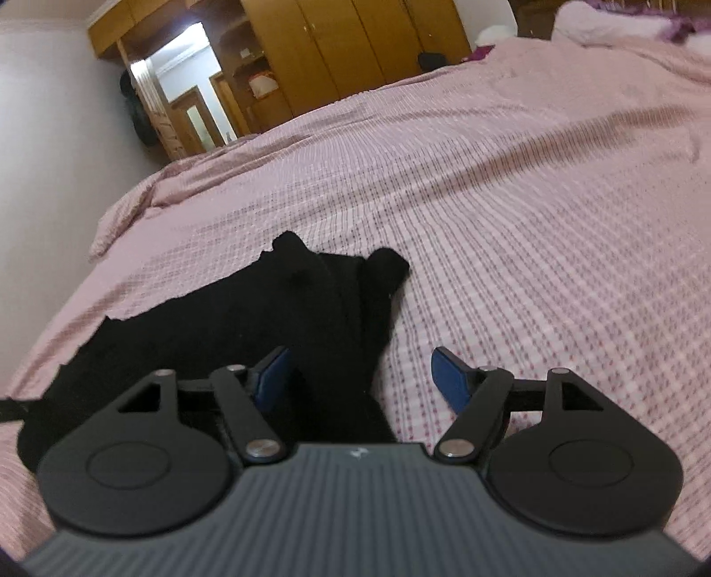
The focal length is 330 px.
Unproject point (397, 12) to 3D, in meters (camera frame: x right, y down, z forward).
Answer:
(0.286, -2.119, 1.986)

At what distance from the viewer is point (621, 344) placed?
127 millimetres

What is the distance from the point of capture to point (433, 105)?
639 mm

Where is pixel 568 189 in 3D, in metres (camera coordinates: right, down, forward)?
(0.183, -0.079, 0.243)

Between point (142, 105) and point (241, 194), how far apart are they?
2574mm

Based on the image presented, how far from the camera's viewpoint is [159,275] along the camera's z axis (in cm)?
44.0

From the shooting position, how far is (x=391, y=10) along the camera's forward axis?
6.477ft

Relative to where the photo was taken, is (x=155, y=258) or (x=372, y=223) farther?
(x=155, y=258)

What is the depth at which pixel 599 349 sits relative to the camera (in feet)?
0.43

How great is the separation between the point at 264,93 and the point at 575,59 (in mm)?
2500

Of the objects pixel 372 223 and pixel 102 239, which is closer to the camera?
pixel 372 223

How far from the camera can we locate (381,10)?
1.98 m

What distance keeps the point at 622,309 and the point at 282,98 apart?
2875mm

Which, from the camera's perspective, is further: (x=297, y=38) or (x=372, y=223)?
(x=297, y=38)

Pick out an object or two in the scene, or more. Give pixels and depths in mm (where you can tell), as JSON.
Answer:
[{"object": "bedcover", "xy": [555, 221], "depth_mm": 219}, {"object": "garment", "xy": [249, 320]}, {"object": "wooden wardrobe", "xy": [355, 45], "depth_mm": 2140}]

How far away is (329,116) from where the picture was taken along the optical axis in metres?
0.89

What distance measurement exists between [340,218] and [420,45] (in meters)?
2.61

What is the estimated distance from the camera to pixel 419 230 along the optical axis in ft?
0.90
